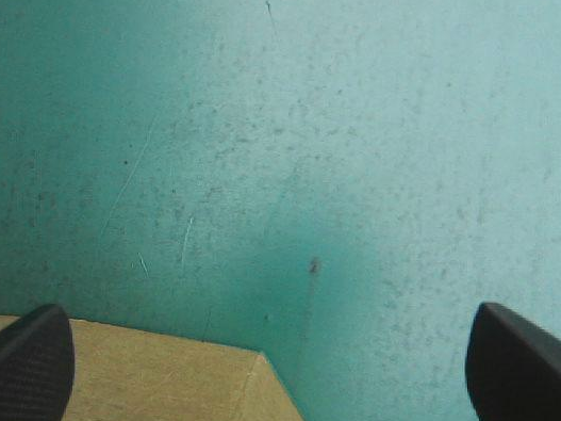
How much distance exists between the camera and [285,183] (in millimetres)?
287

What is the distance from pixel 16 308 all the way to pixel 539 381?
0.278 m

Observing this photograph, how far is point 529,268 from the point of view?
0.922 ft

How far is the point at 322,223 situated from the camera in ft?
0.936

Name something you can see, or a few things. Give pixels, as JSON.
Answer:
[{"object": "cover", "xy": [135, 398]}]

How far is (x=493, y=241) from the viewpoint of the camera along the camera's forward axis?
0.281 m

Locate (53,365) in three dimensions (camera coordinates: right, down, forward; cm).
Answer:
(-4.8, 3.2, 11.0)

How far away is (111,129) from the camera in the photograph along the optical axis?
0.293 metres

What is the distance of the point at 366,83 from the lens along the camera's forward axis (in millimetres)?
285

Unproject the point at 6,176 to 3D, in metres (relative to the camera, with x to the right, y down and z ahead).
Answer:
(-0.155, -0.019, 0.295)

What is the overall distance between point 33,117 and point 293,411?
0.710ft

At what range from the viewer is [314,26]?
0.942ft

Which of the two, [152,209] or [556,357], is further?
[152,209]

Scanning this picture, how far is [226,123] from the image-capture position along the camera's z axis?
0.948 feet

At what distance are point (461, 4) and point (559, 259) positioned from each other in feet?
0.469

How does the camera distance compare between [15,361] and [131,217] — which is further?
[131,217]

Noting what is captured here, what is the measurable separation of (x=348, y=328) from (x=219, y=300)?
0.233 feet

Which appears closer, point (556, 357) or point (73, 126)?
point (556, 357)
